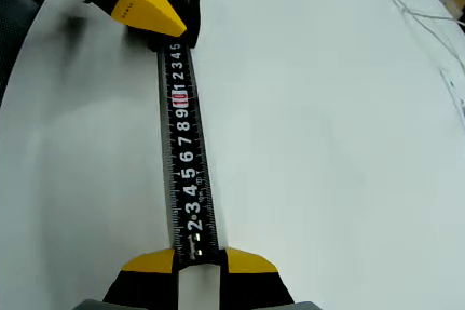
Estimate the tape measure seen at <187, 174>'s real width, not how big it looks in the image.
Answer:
23 millimetres.
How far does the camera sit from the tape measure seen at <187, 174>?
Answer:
121 millimetres.
